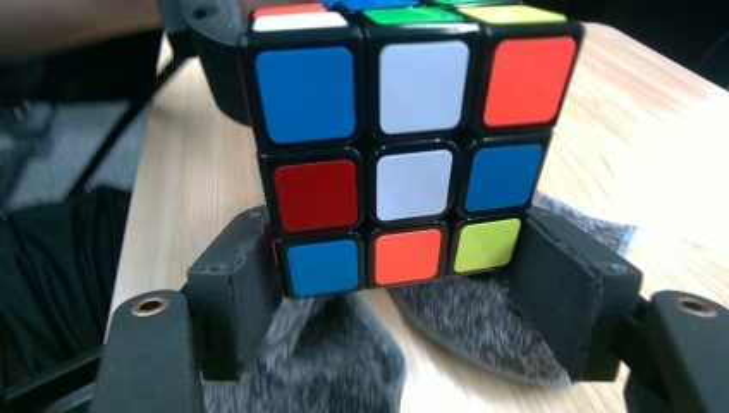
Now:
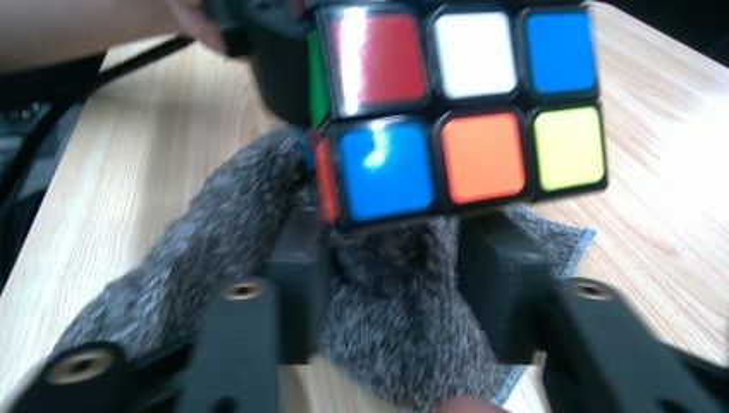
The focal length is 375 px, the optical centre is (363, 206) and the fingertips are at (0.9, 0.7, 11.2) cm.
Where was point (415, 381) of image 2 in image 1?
[523, 345]
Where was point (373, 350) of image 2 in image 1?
[480, 321]
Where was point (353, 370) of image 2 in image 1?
[461, 340]
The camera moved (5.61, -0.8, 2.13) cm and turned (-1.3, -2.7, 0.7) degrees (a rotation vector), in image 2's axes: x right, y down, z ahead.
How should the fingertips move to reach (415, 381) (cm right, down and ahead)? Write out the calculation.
Match in image 1: (523, 345)
Lens distortion: small
Without the rotation = (523, 345) rotated by (1.3, 2.7, -0.7) degrees = (545, 336)
Shift in x = 545 - 415 = 130 px
Pixels from centre = 545 - 363 = 182 px
Depth = (focal length * move right - pixels from centre * move ahead) / shift = (375 * 5.61 - 182 * 2.13) / 130 = (2103.75 - 387.66) / 130 = 1716.09 / 130 = 13.2 cm
Right of the camera = (x - centre x) * depth / focal length = (415 - 363) * 13.2 / 375 = 1.8 cm
Down from the camera = (y - centre y) * depth / focal length = (381 - 206) * 13.2 / 375 = 6.2 cm
From the fingertips = (right, down, depth) - fingertips = (1.8, 6.2, 13.2) - (0.9, 0.7, 11.2) = (0.9, 5.5, 2.0) cm
Is that point where the fingertips would close? no
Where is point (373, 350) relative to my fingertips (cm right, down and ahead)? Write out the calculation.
Match in image 1: (480, 321)
Lens distortion: small
Without the rotation = (480, 321) rotated by (1.3, 2.7, -0.7) degrees = (500, 312)
Shift in x = 500 - 373 = 127 px
Pixels from centre = 500 - 363 = 137 px
Depth = (focal length * move right - pixels from centre * move ahead) / shift = (375 * 5.61 - 137 * 2.13) / 127 = (2103.75 - 291.81) / 127 = 1811.94 / 127 = 14.3 cm
Right of the camera = (x - centre x) * depth / focal length = (373 - 363) * 14.3 / 375 = 0.4 cm
Down from the camera = (y - centre y) * depth / focal length = (350 - 206) * 14.3 / 375 = 5.5 cm
From the fingertips = (right, down, depth) - fingertips = (0.4, 5.5, 14.3) - (0.9, 0.7, 11.2) = (-0.5, 4.8, 3.1) cm
Is that point where the fingertips would close? no
